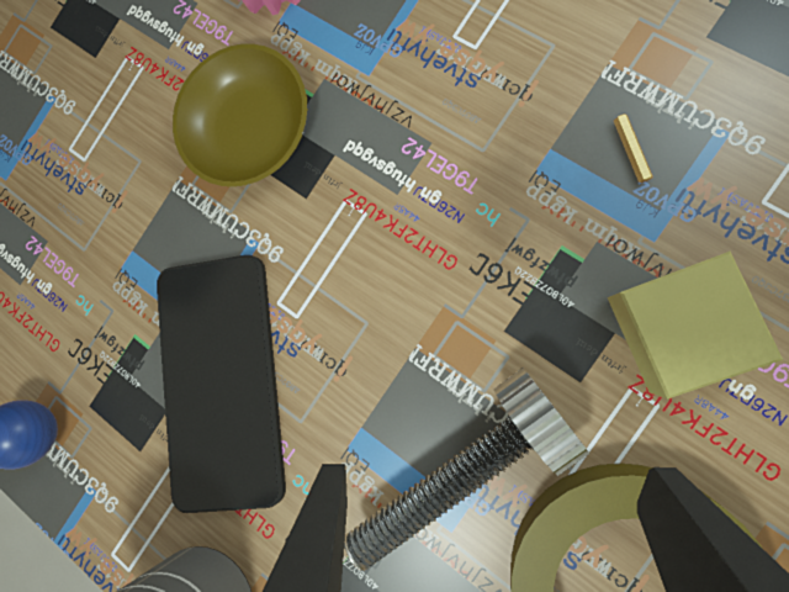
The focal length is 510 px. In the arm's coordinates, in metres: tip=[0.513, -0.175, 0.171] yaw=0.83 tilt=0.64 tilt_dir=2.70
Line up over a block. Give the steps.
Block: pixel (694, 327)
Going straight down, the gripper lands at: (499, 400)
Gap right in the image ~ 0.084 m
Gap up in the image ~ 0.039 m
Image right, in the arm's axes = (cos(yaw), sin(yaw)) = (cos(0.83), sin(0.83)) = (0.675, 0.738)
Image up, in the arm's axes = (-sin(yaw), cos(yaw)) = (-0.738, 0.675)
Move = gap right * image right + gap up * image up = 0.084 * (0.675, 0.738) + 0.039 * (-0.738, 0.675) = (0.028, 0.088) m
Goal = tip + move = (0.513, -0.175) + (0.028, 0.088) = (0.541, -0.087) m
Distance to move = sqrt(0.028**2 + 0.088**2) = 0.092 m
Already lined up (within 0.02 m)? 0.092 >= 0.02, so no
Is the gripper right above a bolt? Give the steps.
Bolt: pixel (471, 470)
Going straight down, the gripper lands at: (499, 400)
Gap right in the image ~ -0.013 m
Gap up in the image ~ -0.029 m
Image right, in the arm's axes = (cos(yaw), sin(yaw)) = (cos(0.83), sin(0.83)) = (0.675, 0.738)
Image up, in the arm's axes = (-sin(yaw), cos(yaw)) = (-0.738, 0.675)
Move = gap right * image right + gap up * image up = -0.013 * (0.675, 0.738) + (-0.029) * (-0.738, 0.675) = (0.013, -0.029) m
Goal = tip + move = (0.513, -0.175) + (0.013, -0.029) = (0.526, -0.204) m
Distance to move = sqrt(0.013**2 + (-0.029)**2) = 0.032 m
Lined up (within 0.02 m)? 0.032 >= 0.02, so no
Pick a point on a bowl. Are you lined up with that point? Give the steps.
Bowl: pixel (239, 115)
Going straight down, the gripper lands at: (499, 400)
Gap right in the image ~ -0.154 m
Gap up in the image ~ 0.165 m
Image right, in the arm's axes = (cos(yaw), sin(yaw)) = (cos(0.83), sin(0.83)) = (0.675, 0.738)
Image up, in the arm's axes = (-sin(yaw), cos(yaw)) = (-0.738, 0.675)
Move = gap right * image right + gap up * image up = -0.154 * (0.675, 0.738) + 0.165 * (-0.738, 0.675) = (-0.226, -0.002) m
Goal = tip + move = (0.513, -0.175) + (-0.226, -0.002) = (0.287, -0.177) m
Distance to move = sqrt((-0.226)**2 + (-0.002)**2) = 0.226 m
Lined up (within 0.02 m)? 0.226 >= 0.02, so no
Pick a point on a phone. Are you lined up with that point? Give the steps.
Phone: pixel (220, 386)
Going straight down, the gripper lands at: (499, 400)
Gap right in the image ~ -0.157 m
Gap up in the image ~ 0.003 m
Image right, in the arm's axes = (cos(yaw), sin(yaw)) = (cos(0.83), sin(0.83)) = (0.675, 0.738)
Image up, in the arm's axes = (-sin(yaw), cos(yaw)) = (-0.738, 0.675)
Move = gap right * image right + gap up * image up = -0.157 * (0.675, 0.738) + 0.003 * (-0.738, 0.675) = (-0.108, -0.114) m
Goal = tip + move = (0.513, -0.175) + (-0.108, -0.114) = (0.405, -0.289) m
Distance to move = sqrt((-0.108)**2 + (-0.114)**2) = 0.157 m
Lined up (within 0.02 m)? 0.157 >= 0.02, so no
